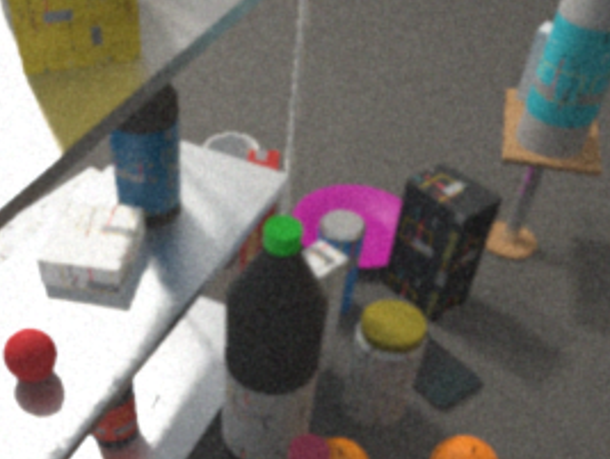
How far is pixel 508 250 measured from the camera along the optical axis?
1073 millimetres

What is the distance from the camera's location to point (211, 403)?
2.688 feet

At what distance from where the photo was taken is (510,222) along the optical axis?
1.066 metres

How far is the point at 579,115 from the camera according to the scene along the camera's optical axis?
2.936ft

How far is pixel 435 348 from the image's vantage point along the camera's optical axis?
92.1cm

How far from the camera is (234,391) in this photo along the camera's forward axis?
2.233 feet

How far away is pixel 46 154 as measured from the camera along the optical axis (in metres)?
0.396

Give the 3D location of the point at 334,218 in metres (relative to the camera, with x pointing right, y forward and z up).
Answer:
(0.032, 0.894, 0.011)

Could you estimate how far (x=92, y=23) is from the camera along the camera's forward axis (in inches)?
17.76

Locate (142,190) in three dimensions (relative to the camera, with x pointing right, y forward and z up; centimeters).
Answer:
(-14.5, 67.0, 3.5)

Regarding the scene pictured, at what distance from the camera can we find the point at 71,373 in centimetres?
55.9
